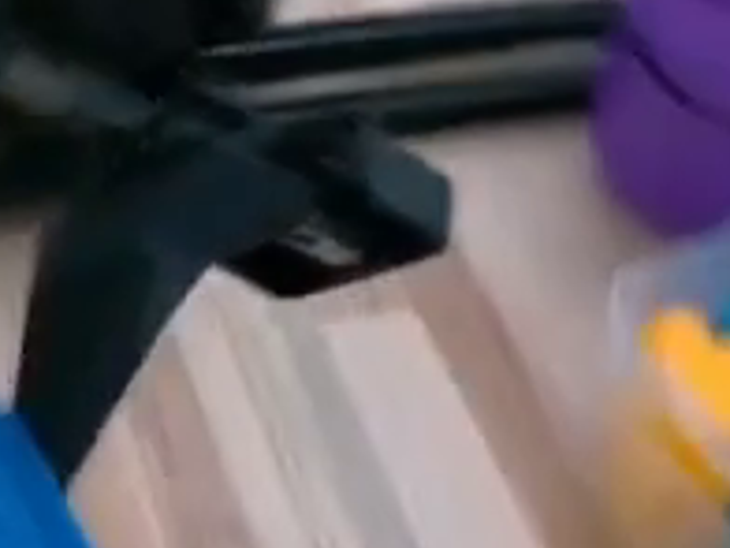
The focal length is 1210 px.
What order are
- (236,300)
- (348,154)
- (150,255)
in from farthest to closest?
(236,300) > (348,154) > (150,255)

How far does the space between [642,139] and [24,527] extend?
41.2 centimetres

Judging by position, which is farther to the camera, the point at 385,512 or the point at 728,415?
the point at 385,512

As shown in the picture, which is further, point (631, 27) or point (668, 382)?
point (631, 27)

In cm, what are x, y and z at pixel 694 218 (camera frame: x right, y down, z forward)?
(13.8, -2.2, 55.0)

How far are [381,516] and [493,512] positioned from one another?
42 millimetres

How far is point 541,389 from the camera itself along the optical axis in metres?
0.495

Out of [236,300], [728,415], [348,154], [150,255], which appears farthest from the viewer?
[236,300]

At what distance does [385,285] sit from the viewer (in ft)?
1.726

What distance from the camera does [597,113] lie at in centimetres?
58.2

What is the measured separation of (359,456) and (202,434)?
2.34 inches

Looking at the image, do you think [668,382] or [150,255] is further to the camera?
[668,382]

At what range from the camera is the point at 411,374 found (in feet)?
1.610

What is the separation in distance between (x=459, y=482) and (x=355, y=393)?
0.180 ft

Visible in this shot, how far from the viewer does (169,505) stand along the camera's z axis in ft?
1.400

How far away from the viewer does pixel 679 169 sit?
1.755ft

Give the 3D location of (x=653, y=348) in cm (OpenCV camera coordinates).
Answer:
(9.6, 2.7, 42.7)

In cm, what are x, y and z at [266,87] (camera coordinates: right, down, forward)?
(-4.9, -8.7, 59.4)

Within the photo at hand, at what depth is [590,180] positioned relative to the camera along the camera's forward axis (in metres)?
0.595

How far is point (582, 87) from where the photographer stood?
62.9cm

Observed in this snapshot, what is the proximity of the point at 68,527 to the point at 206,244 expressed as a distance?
0.064 meters

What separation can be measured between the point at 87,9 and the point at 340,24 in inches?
16.24

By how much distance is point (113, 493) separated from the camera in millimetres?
425
